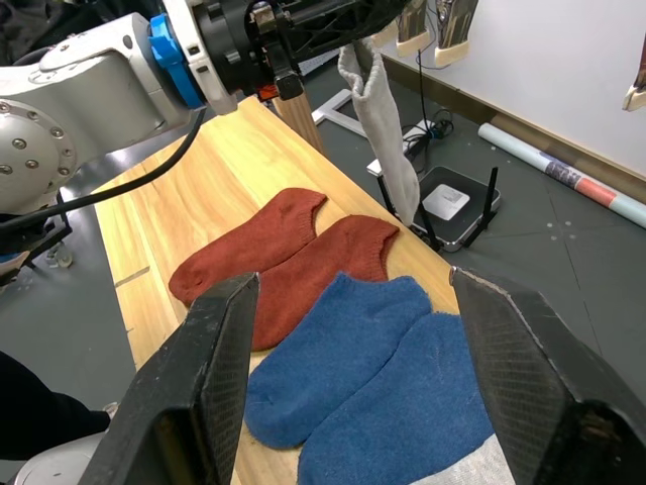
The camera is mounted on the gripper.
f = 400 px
Work out how long the blue sock at (341,344) is. Give it in cm. No need to be exact. around 17 cm
How far would I have to move to get from the light grey sock at (361,68) to the blue sock at (341,344) in a straight line (cm)? No need to be exact. around 21 cm
Find which of the blue sock at (341,344) and the light grey sock at (361,68) lies farther from the camera. the blue sock
